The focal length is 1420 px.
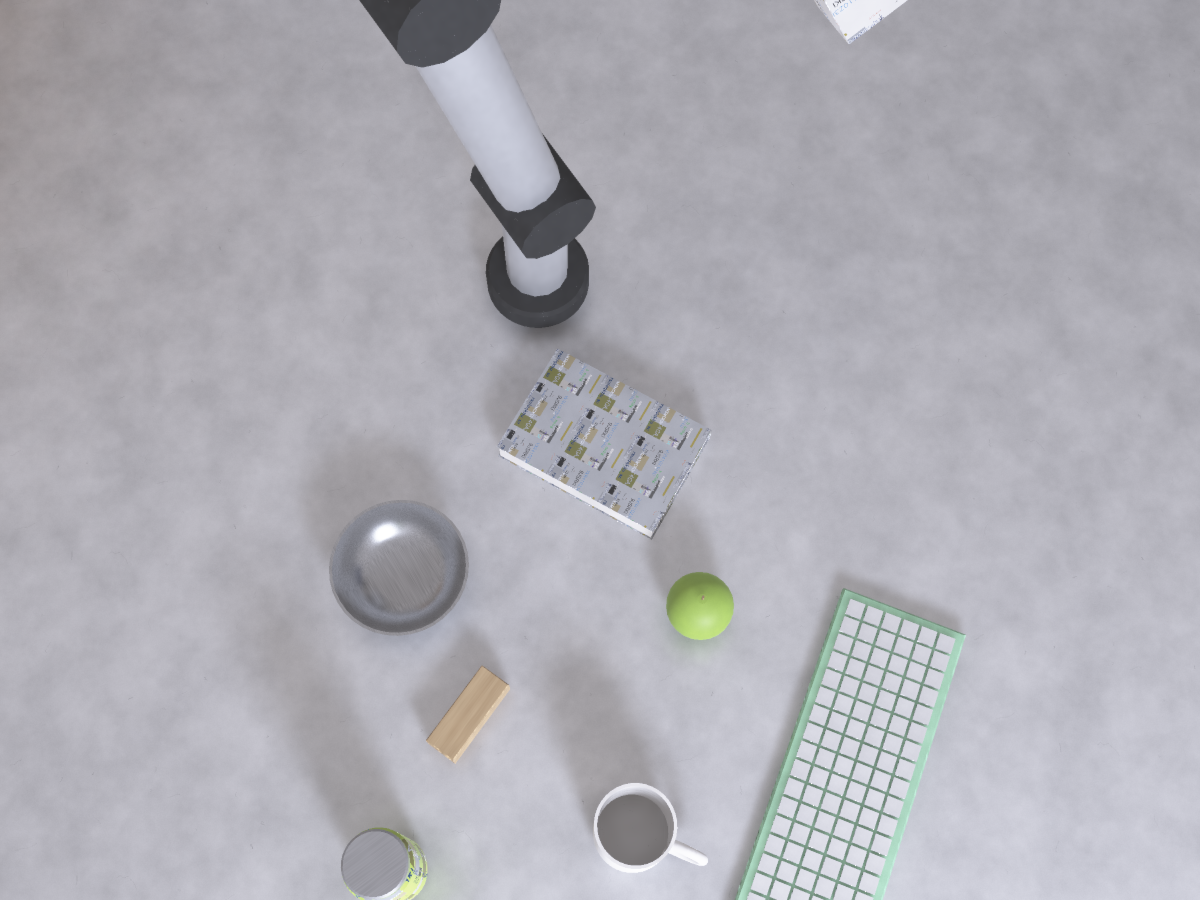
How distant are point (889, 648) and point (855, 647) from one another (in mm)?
34

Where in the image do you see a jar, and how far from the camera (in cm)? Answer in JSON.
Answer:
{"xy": [383, 866], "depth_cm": 121.9}

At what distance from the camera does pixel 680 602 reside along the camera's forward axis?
1.390 m

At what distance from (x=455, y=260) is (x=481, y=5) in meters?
0.604

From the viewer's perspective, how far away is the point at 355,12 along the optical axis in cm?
166.6

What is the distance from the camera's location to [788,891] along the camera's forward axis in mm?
1343

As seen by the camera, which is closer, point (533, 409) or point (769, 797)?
point (769, 797)

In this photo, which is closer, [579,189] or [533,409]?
[579,189]

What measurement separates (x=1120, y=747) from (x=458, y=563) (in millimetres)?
683

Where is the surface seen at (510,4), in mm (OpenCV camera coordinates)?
(-105, -525, 1672)

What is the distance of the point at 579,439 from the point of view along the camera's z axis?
4.819 feet

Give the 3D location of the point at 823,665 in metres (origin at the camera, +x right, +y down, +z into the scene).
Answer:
(0.223, 0.215, 1.415)

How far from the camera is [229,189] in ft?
5.214

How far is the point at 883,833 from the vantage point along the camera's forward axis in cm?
136.4

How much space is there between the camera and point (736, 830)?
4.515 ft

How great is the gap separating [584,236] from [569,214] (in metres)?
0.235

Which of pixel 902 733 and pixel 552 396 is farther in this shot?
pixel 552 396

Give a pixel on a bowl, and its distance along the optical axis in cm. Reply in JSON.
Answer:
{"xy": [398, 567], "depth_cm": 145.0}

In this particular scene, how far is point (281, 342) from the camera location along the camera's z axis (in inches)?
60.29
